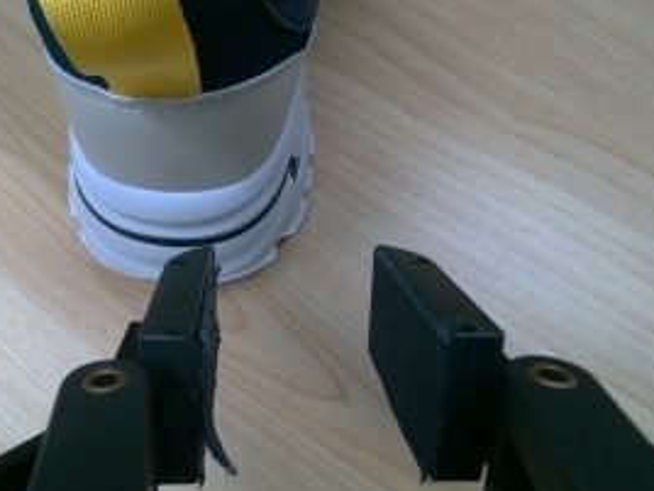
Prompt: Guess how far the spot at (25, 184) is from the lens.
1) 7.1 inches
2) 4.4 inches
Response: 1

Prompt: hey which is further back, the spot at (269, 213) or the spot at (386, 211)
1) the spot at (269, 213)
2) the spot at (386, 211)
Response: 2

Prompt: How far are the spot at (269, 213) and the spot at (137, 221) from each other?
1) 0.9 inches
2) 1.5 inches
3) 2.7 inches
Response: 2

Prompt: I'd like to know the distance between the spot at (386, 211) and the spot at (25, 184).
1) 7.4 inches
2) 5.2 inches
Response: 2

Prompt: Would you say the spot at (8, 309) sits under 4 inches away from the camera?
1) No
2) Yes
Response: 1

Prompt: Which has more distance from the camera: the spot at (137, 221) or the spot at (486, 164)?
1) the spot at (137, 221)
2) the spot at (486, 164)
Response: 2

